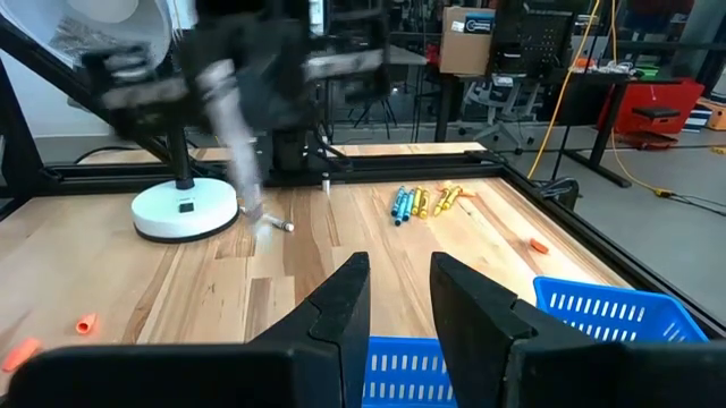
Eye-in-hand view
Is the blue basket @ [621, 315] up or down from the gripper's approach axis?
down

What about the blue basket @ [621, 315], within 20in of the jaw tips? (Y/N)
Y

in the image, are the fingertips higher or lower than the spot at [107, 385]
higher

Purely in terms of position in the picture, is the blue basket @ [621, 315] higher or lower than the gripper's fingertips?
lower

